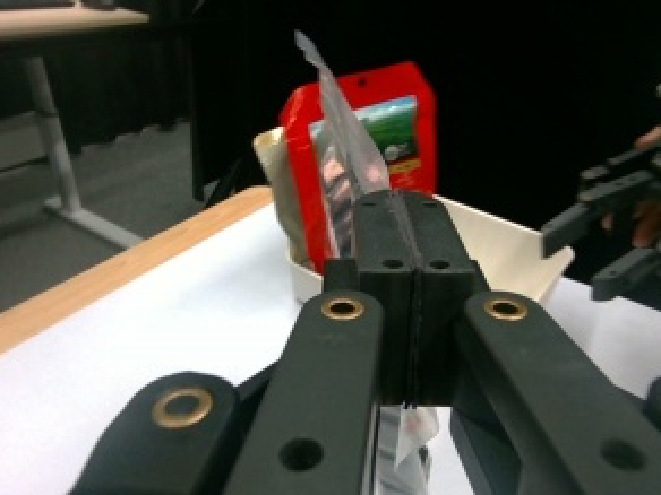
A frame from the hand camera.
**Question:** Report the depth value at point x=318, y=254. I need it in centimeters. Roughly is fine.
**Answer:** 43 centimetres

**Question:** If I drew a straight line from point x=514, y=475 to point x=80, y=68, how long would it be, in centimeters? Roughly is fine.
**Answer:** 251 centimetres

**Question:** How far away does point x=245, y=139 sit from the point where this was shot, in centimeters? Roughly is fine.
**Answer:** 154 centimetres

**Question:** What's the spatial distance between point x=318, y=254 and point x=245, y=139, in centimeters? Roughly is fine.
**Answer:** 119 centimetres

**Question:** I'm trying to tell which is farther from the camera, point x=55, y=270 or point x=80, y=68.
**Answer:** Point x=80, y=68

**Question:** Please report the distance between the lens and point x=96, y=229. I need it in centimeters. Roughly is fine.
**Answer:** 175 centimetres

